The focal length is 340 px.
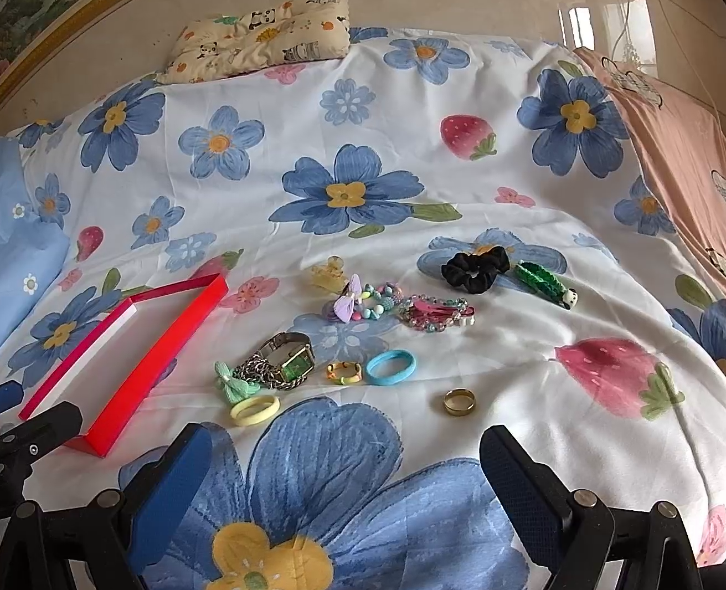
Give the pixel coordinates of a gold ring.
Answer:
(459, 402)

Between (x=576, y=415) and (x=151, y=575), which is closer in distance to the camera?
(x=151, y=575)

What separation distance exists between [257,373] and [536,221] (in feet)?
1.558

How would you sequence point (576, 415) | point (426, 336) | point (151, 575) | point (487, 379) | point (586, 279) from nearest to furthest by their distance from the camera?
point (151, 575) → point (576, 415) → point (487, 379) → point (426, 336) → point (586, 279)

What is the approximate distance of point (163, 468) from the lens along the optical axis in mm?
71

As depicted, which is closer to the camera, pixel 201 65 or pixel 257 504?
pixel 257 504

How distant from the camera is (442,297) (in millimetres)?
339

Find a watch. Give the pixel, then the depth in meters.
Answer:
[289,363], 0.273 meters

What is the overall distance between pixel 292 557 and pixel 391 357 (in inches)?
6.86

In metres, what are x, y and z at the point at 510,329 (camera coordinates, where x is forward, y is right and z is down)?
(0.286, 0.133, 0.028)

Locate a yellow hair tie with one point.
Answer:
(255, 410)

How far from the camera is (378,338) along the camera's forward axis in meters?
0.306

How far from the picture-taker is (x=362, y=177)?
653 millimetres

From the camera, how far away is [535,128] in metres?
0.592

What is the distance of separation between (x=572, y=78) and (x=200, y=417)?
0.894 m

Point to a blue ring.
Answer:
[390, 367]

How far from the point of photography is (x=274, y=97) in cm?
60.6

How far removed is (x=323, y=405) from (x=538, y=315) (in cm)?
21.2

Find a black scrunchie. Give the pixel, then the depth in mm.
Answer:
[475, 270], 356 mm

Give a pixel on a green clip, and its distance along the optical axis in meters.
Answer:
(547,283), 0.322 meters

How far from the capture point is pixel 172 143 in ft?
1.968

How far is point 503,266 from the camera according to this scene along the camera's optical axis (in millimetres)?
346

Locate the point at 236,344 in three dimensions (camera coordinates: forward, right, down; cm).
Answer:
(33.3, -13.0, 4.9)
